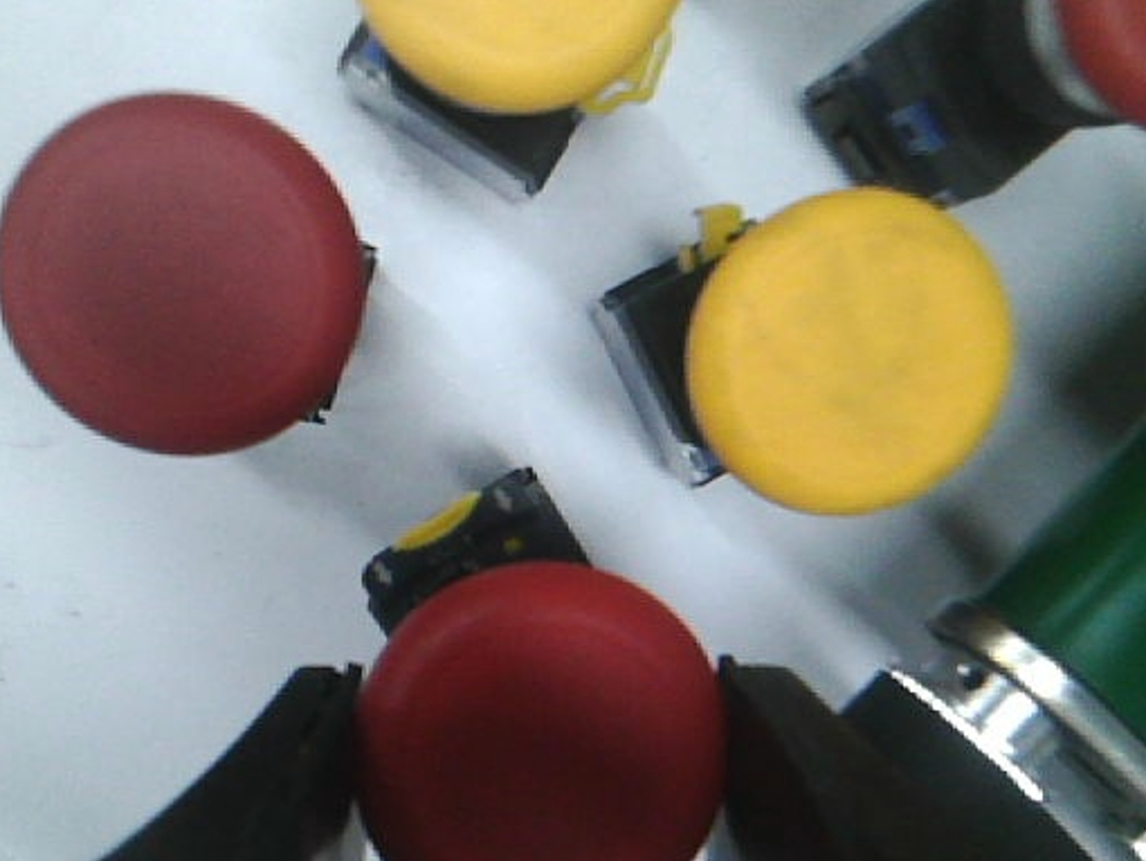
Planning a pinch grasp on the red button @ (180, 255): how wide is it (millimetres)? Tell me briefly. About 38 mm, judging by the image.
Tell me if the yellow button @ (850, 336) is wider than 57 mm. no
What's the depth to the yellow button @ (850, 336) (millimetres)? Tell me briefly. 129 mm from the camera.
